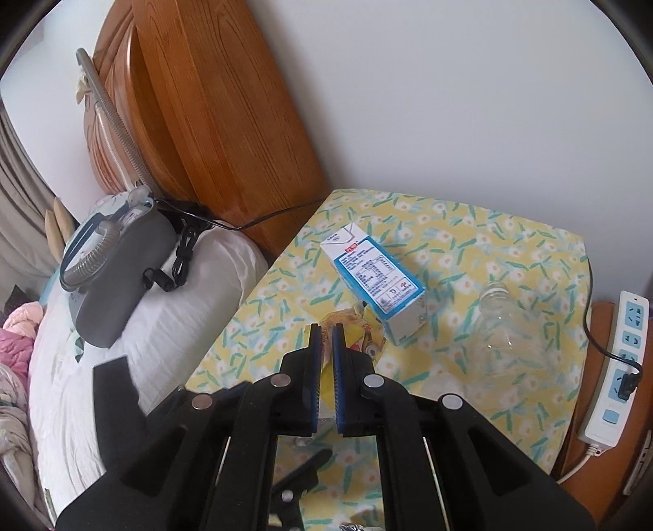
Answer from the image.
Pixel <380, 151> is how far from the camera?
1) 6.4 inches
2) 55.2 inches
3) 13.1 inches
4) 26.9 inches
3) 13.1 inches
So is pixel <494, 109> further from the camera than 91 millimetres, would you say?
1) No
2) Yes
2) Yes
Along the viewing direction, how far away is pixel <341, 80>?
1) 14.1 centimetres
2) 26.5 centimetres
2) 26.5 centimetres
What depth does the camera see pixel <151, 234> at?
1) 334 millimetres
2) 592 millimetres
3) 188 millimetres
1) 334 millimetres
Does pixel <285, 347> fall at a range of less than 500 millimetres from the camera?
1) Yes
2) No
1) Yes
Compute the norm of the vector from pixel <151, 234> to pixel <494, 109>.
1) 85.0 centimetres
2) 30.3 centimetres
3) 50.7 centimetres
3) 50.7 centimetres
